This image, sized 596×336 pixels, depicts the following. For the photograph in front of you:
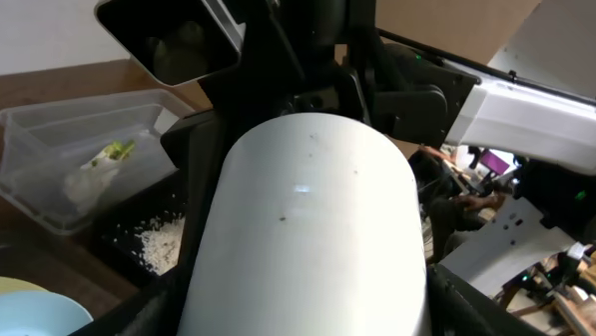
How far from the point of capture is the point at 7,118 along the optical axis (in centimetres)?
37.6

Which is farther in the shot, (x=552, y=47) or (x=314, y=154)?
(x=552, y=47)

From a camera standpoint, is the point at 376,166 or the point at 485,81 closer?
the point at 376,166

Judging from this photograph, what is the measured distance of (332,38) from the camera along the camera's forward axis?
198 mm

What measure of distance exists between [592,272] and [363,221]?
2466 millimetres

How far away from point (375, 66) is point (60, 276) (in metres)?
0.410

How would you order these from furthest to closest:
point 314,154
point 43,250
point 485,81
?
point 43,250 → point 485,81 → point 314,154

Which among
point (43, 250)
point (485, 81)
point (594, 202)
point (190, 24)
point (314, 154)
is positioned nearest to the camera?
point (314, 154)

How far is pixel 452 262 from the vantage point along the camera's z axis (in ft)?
1.287

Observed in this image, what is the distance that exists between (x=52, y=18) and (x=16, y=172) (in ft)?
1.118

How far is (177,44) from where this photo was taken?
0.400ft

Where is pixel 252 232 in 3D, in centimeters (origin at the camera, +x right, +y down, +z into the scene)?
(-1.1, 1.5, 7.6)

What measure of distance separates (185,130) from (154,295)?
87 mm

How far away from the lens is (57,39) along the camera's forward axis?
0.643 m

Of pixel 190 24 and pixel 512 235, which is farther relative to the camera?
pixel 512 235

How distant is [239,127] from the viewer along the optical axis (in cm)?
13.7

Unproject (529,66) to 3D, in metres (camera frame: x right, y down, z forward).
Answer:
(1.919, -0.840, 2.622)

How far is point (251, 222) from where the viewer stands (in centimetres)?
7.7

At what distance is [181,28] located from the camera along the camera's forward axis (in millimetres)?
118

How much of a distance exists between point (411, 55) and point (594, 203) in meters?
0.237

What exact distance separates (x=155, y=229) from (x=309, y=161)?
1.584ft

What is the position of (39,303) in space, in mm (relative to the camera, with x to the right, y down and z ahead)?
(-242, 127, 306)

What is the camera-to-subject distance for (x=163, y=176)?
59.8 centimetres
